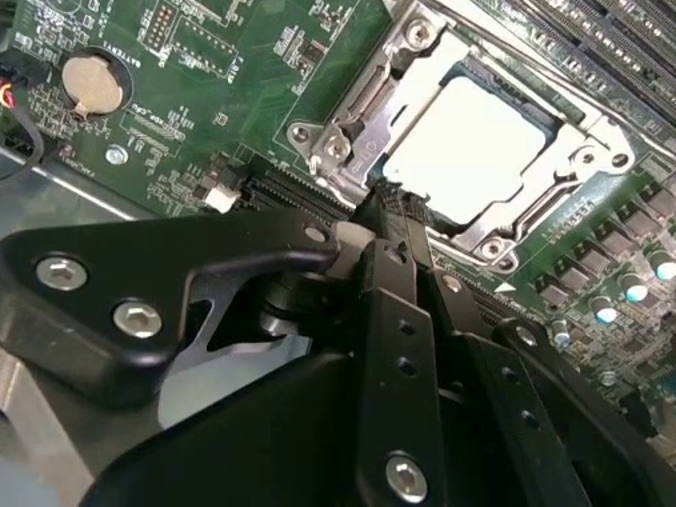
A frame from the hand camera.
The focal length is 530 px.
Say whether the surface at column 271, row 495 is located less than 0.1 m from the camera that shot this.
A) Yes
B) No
A
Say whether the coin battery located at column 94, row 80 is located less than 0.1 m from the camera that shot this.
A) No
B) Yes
A
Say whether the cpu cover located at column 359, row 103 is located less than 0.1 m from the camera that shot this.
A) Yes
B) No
B
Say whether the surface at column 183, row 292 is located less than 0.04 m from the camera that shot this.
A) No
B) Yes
A
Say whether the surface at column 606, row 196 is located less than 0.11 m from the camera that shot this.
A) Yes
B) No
B
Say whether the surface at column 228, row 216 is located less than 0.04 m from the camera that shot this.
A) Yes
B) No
B
